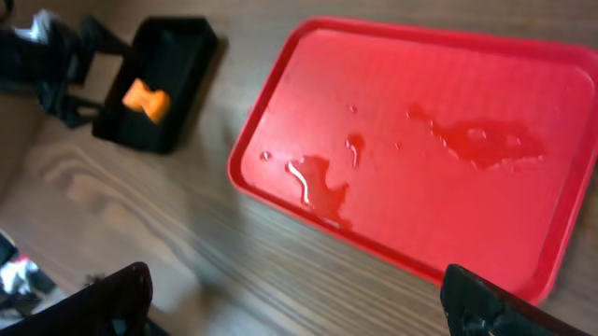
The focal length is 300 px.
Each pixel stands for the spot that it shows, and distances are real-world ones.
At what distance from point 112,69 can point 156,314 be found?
20.86 inches

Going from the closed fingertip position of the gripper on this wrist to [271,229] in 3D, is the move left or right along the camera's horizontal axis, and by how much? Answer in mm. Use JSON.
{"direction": "left", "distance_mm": 34}

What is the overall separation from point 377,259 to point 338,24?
1.145ft

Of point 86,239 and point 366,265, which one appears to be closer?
point 366,265

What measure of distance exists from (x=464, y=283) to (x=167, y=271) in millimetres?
474

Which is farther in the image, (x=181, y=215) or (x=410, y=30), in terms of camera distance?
(x=181, y=215)

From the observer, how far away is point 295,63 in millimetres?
486

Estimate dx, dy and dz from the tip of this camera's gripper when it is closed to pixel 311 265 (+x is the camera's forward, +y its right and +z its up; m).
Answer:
(0.292, 0.020, -0.091)

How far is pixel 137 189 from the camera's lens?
0.540m

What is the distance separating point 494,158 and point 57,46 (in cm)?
51.8

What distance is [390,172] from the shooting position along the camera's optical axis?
382 mm

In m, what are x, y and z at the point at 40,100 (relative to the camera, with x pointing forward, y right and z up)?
(0.371, -0.316, 0.082)

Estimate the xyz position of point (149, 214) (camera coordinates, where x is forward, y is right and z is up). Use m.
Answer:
(0.514, -0.250, -0.081)

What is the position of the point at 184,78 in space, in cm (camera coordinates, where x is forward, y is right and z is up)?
(51.6, -19.1, 15.0)

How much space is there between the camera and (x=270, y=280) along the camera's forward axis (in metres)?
0.401

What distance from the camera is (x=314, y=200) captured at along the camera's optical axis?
1.341ft

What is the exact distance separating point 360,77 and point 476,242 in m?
0.259

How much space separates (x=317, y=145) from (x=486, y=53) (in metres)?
0.244

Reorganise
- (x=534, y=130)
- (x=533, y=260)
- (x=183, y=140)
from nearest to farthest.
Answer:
(x=533, y=260) < (x=534, y=130) < (x=183, y=140)

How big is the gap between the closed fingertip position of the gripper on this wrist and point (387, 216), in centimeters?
29.6

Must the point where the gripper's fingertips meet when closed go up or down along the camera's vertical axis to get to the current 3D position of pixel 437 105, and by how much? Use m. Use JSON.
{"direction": "up", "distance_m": 0.114}

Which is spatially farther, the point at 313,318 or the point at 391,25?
the point at 391,25

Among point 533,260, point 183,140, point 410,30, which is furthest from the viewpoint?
point 183,140

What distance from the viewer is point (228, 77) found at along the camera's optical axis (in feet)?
1.758

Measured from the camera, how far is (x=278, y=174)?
439mm

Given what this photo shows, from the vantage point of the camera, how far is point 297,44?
0.495 metres

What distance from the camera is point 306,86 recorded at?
46.6 centimetres
